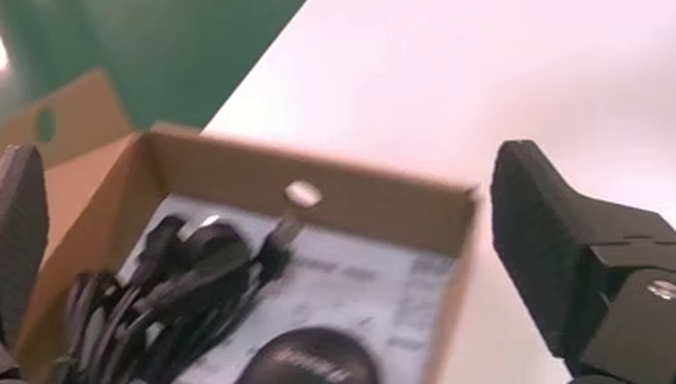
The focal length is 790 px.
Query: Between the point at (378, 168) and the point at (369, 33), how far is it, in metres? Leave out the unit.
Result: 0.185
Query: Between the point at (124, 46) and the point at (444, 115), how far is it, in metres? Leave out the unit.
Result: 1.478
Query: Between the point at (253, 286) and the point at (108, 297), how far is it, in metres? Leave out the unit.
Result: 0.072
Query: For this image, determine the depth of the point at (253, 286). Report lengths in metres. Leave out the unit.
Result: 0.394
